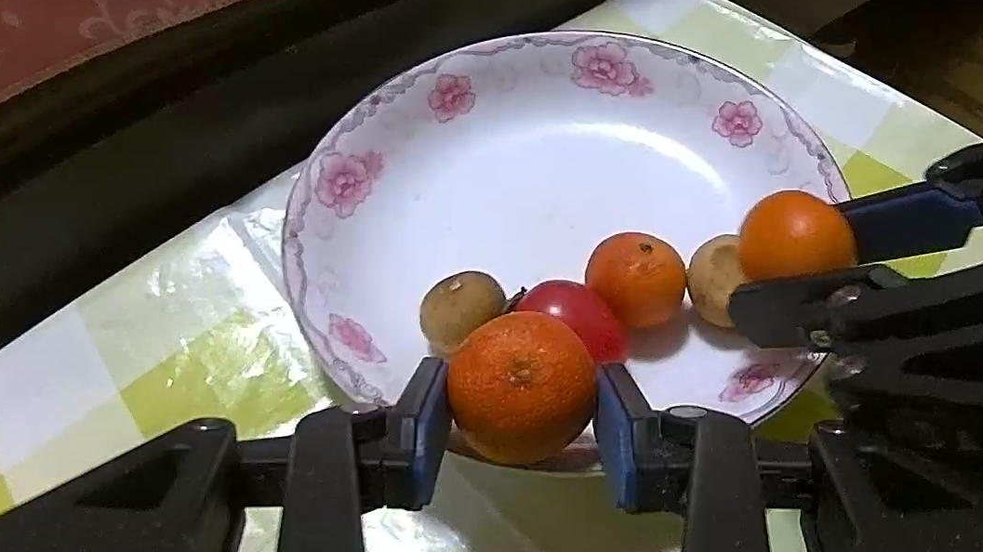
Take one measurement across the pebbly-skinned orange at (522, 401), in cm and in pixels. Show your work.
Physical size ≈ 3.3 cm
Edge pixels: (520, 312), (524, 460)
Size in the image = √((524 - 520)² + (460 - 312)²) = 148 px
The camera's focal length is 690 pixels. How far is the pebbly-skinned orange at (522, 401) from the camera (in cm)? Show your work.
Distance = focal length × physical size / size in the image = 690 × 3.3 / 148 = 15.4 cm
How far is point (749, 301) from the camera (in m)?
0.17
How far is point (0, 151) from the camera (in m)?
0.21
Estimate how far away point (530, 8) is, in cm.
32.2
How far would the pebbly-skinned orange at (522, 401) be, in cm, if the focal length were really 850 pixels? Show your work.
Distance = focal length × physical size / size in the image = 850 × 3.3 / 148 = 19.0 cm
